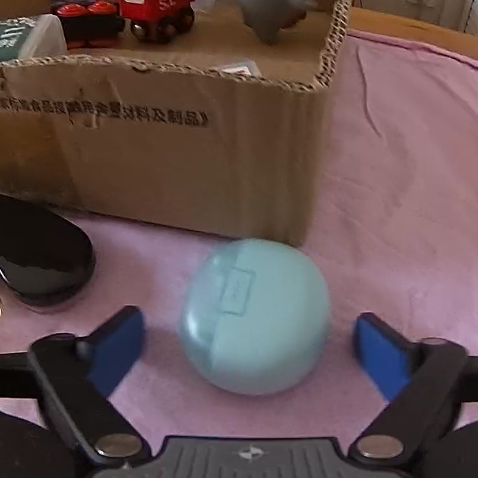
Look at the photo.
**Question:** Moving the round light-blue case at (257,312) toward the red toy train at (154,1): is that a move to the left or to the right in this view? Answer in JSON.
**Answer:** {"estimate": "left"}

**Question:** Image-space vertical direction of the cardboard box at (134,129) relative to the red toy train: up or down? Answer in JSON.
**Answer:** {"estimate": "down"}

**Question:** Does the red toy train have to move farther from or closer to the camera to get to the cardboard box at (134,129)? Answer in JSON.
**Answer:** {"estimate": "closer"}

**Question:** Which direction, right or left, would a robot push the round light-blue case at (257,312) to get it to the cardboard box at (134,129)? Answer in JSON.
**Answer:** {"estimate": "left"}

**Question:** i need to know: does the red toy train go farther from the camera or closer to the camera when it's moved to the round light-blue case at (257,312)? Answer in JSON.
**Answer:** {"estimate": "closer"}

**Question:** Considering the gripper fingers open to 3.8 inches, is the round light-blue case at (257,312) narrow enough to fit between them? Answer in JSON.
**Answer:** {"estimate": true}

